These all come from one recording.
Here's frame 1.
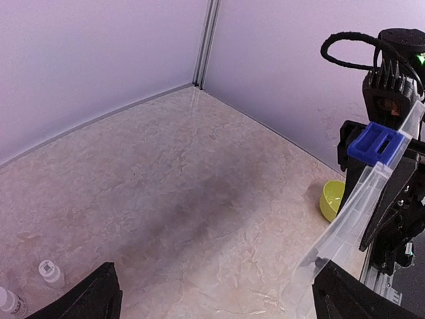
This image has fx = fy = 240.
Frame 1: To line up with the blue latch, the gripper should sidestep right.
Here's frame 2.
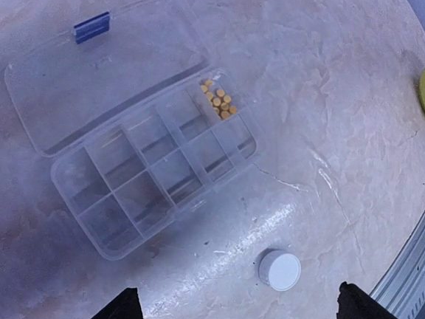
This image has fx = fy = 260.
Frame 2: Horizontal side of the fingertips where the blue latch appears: left
